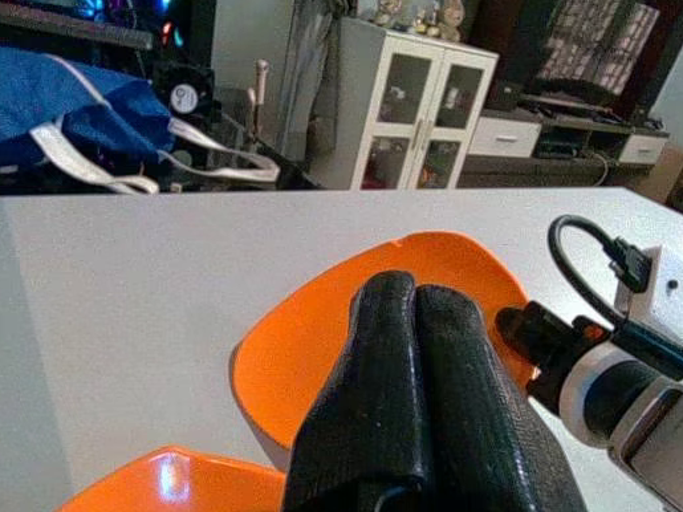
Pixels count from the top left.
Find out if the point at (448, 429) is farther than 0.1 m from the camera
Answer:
nope
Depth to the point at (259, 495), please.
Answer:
around 26.4 cm
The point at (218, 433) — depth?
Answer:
around 36.4 cm
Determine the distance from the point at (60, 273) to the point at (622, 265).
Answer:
around 45.4 cm
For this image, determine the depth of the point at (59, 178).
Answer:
around 69.8 cm
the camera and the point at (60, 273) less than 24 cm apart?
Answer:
nope
